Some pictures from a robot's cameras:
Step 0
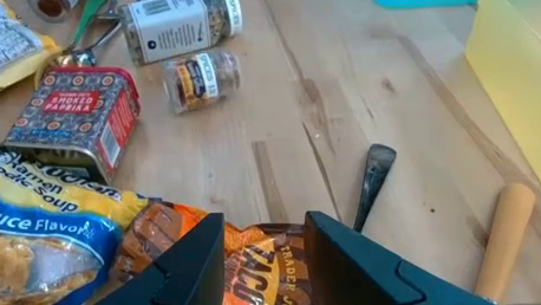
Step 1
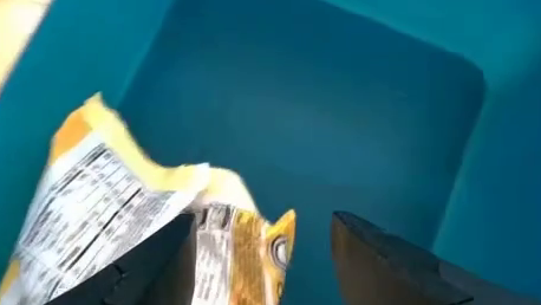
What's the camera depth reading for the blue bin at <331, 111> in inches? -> 7.7 inches
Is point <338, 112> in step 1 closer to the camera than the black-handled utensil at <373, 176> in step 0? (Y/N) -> Y
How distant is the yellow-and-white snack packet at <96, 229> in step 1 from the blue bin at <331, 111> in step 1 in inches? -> 4.8 inches
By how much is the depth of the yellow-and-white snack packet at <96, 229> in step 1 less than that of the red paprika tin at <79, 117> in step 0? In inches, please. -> 4.4 inches
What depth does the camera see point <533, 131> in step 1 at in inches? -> 7.1 inches
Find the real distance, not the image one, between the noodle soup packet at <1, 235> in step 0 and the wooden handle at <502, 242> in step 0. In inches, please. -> 10.9 inches
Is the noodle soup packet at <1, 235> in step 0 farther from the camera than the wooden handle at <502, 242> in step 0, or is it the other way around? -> the wooden handle
